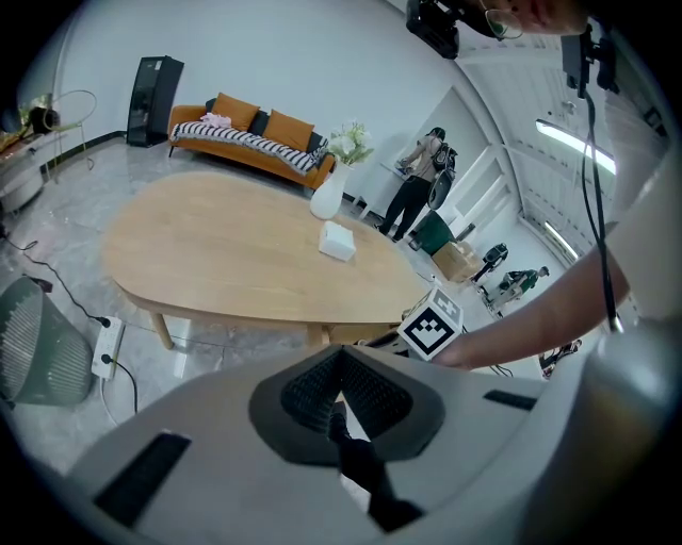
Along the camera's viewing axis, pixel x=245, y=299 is 24.6 centimetres out.
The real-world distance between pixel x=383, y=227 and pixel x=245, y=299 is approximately 199.4 centimetres.
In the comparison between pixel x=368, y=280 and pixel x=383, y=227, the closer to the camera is pixel x=368, y=280.
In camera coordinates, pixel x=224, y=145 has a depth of 102.0 centimetres.
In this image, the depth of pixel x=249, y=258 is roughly 30.2 centimetres.
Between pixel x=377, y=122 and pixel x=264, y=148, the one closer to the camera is pixel x=264, y=148.
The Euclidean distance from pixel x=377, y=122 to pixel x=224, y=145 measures 177.1 centimetres.
